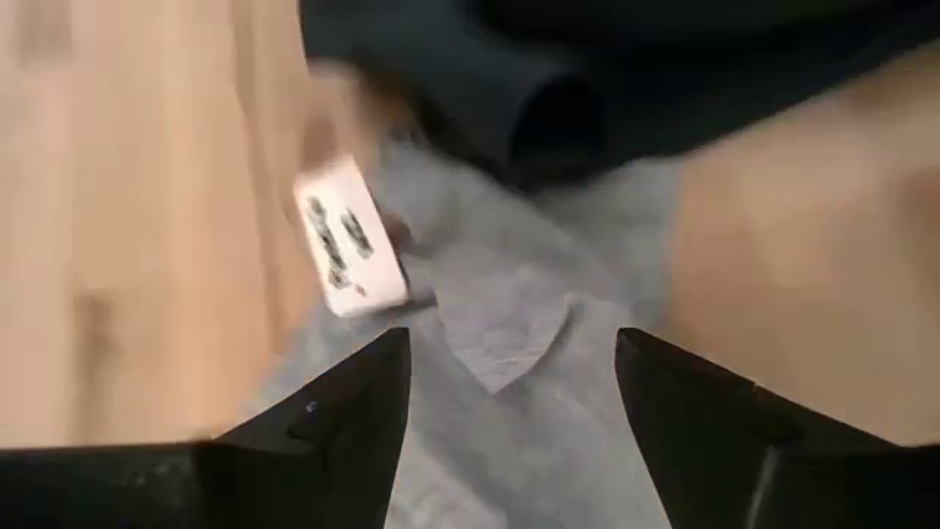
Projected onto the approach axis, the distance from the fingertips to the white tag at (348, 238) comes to 7.2 centimeters.
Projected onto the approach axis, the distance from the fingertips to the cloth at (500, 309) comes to 4.9 centimeters.
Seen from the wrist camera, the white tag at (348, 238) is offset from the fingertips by 5.8 centimeters left.
